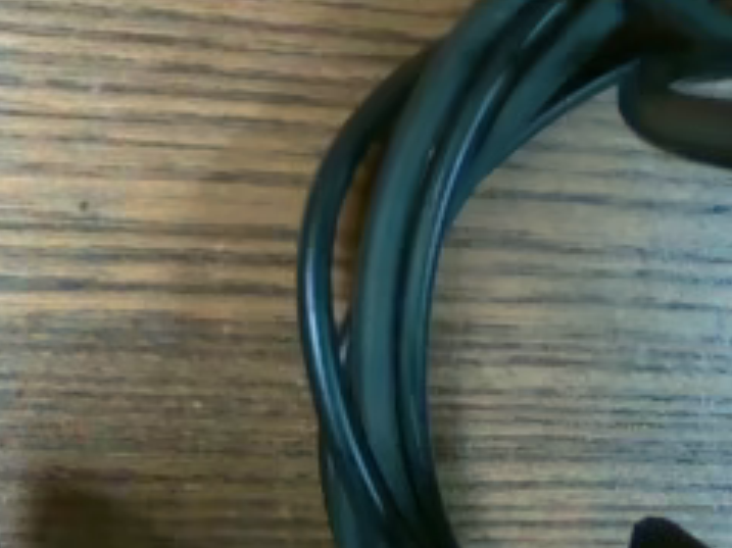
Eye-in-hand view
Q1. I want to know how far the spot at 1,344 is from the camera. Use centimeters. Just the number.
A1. 10.2

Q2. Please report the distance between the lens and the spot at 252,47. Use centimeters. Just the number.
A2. 10.3

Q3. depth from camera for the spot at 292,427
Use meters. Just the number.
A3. 0.110

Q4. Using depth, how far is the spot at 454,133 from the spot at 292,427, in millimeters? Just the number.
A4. 37

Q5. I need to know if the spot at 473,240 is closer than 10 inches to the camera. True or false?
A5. true

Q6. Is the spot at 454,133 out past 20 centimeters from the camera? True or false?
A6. false

